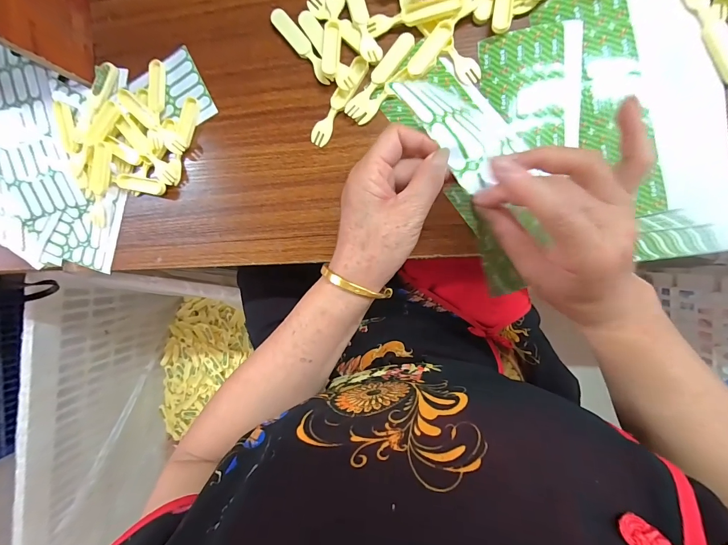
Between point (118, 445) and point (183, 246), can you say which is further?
point (118, 445)

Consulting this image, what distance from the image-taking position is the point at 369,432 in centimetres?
20.5

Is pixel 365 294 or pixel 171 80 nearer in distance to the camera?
pixel 365 294

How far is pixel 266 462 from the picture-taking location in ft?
0.64

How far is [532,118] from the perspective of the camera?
345 millimetres

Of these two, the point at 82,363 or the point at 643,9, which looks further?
the point at 82,363

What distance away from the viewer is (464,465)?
0.18 m

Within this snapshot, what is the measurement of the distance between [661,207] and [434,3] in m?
0.30

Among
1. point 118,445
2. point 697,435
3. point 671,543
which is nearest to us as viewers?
point 671,543

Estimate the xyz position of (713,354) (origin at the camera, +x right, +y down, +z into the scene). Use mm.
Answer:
(763, 180, 725)

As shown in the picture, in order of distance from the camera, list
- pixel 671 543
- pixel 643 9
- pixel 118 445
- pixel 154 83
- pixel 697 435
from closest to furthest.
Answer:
1. pixel 671 543
2. pixel 697 435
3. pixel 643 9
4. pixel 154 83
5. pixel 118 445

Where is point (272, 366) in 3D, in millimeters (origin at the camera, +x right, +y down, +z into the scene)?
(-75, 77, 271)

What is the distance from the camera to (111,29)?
417 millimetres

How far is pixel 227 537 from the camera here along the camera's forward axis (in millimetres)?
167

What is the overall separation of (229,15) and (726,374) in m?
1.11

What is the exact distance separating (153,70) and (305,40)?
19.1cm

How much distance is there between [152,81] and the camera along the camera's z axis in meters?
0.40

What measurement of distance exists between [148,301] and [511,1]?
42.35 inches

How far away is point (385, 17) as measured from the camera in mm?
359

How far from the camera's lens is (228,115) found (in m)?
0.40

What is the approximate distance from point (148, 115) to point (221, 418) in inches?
14.35

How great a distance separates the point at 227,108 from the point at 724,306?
3.328ft

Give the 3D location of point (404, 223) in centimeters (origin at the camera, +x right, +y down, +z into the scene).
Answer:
(2.9, -3.5, 23.9)
